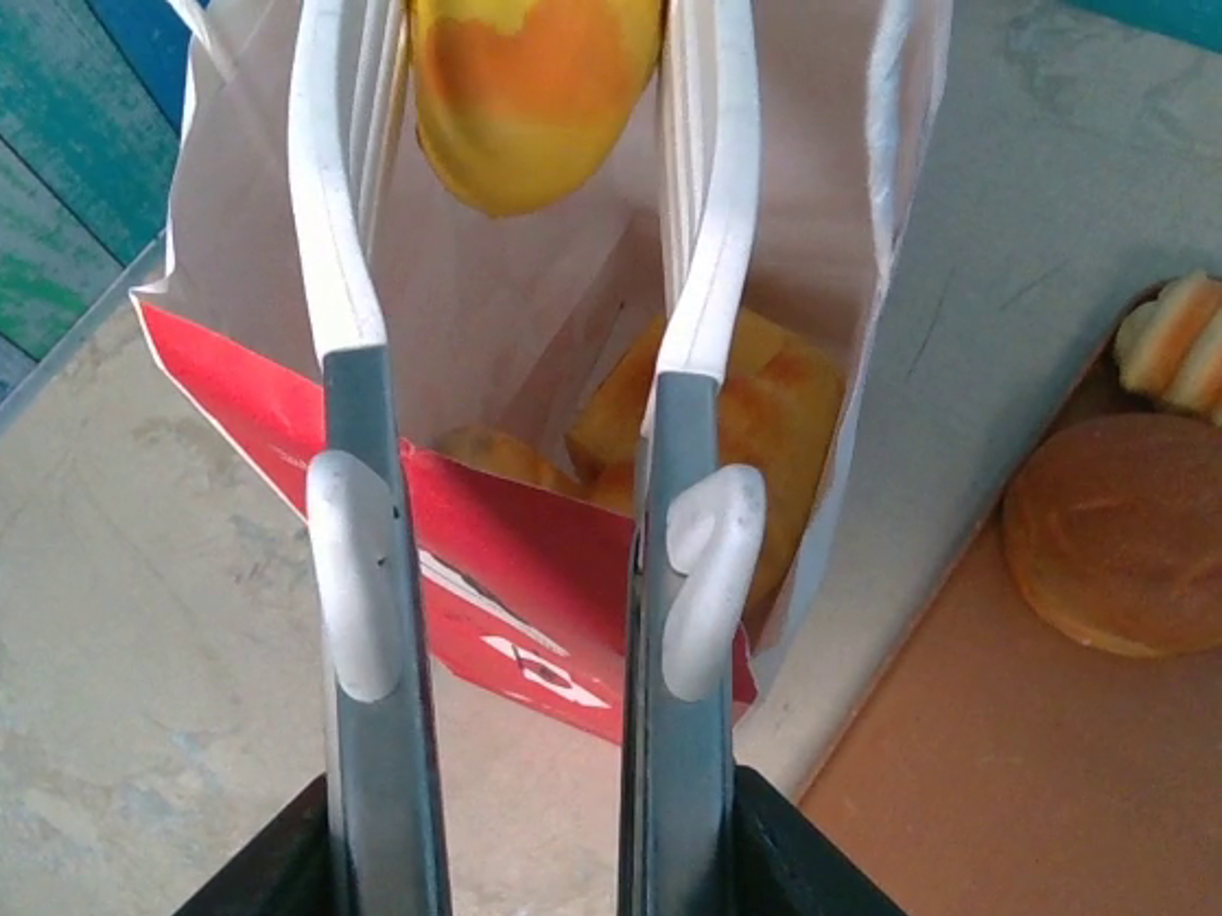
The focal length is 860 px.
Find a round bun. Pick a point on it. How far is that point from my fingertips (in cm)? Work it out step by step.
Where the fingertips would meet: pixel (536, 811), depth ~ 9.6 cm
Round bun: pixel (1113, 512), depth ~ 30.4 cm
Forward = object depth - fingertip depth = 30.4 - 9.6 = 20.8 cm
Right of the fingertips ~ 21.0 cm
Down from the fingertips ~ -3.5 cm
Distance = sqrt(forward**2 + right**2 + down**2) = sqrt(20.8**2 + 21.0**2 + (-3.5)**2) = 29.8 cm
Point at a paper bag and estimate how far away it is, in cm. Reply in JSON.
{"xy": [514, 311], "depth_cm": 32.7}
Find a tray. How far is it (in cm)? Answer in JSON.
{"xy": [1019, 781], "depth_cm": 32.0}
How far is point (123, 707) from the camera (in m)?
0.40
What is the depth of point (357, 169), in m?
0.11
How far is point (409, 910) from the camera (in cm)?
7.7
